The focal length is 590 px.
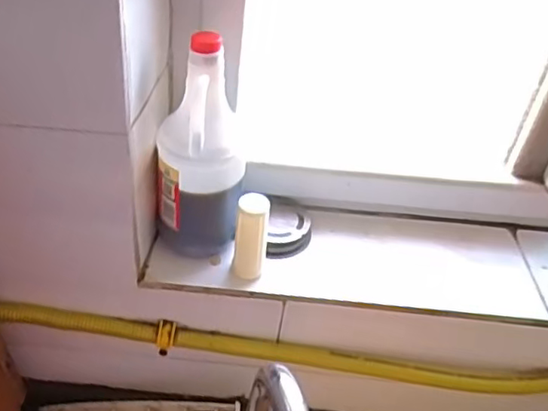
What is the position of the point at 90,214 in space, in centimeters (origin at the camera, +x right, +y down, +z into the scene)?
(-20.0, 1.0, 62.1)

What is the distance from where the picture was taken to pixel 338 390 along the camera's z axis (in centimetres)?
72.3

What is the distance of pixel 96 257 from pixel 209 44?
0.930 feet

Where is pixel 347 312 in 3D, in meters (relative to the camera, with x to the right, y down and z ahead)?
(0.086, 0.126, 0.705)

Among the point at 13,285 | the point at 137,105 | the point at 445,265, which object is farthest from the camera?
the point at 445,265

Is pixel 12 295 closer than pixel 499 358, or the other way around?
pixel 12 295

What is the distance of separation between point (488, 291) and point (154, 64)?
0.40 m

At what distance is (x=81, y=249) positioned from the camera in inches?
24.71

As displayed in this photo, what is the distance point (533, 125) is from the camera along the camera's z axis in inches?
24.77

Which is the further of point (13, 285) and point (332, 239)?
point (332, 239)

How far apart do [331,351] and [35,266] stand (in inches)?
12.76

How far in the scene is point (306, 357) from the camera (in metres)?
0.62

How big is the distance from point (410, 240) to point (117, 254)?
329mm

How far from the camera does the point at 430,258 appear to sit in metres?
0.66

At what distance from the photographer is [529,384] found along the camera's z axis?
2.044 ft

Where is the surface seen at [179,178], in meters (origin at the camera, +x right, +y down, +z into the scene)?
(-0.088, -0.025, 0.534)

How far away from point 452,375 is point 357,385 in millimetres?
139

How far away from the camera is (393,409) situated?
71.6 centimetres

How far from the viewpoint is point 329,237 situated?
65.3 cm

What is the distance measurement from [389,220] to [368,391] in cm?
20.8

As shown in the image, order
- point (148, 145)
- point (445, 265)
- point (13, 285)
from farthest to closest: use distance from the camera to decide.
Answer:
point (445, 265)
point (13, 285)
point (148, 145)

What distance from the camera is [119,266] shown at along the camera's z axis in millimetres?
654

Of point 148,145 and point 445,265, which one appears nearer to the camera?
point 148,145
